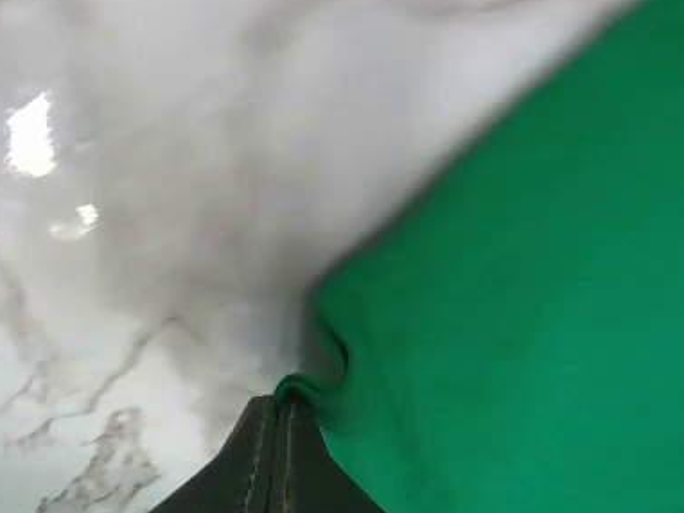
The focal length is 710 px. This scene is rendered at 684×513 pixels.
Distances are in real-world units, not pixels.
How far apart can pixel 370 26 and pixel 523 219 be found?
0.05m

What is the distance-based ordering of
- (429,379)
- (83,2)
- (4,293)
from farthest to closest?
(429,379)
(4,293)
(83,2)

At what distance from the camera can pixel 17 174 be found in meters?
0.13

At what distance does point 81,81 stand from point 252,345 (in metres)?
0.07

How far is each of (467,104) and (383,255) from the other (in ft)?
0.11

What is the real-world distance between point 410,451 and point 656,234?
7.9 cm

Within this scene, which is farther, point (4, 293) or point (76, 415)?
point (76, 415)

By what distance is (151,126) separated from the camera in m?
0.13

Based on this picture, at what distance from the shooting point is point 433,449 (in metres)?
0.18

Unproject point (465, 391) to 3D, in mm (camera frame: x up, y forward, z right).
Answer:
(-33, 172, 30)

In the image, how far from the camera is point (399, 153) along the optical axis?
136 mm

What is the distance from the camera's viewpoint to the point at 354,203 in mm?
141

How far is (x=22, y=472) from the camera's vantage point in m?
0.18

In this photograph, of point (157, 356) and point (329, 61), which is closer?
point (329, 61)

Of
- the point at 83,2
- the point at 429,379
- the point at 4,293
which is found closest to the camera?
the point at 83,2

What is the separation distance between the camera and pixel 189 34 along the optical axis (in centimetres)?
12.1

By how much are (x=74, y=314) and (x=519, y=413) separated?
0.361 ft

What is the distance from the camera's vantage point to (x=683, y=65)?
0.13 meters

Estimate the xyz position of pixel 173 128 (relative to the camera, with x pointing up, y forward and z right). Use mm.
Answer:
(23, 129, -31)

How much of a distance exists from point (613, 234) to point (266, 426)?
0.268ft

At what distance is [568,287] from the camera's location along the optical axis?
15.6 cm

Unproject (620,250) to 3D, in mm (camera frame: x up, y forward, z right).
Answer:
(1, 151, 58)
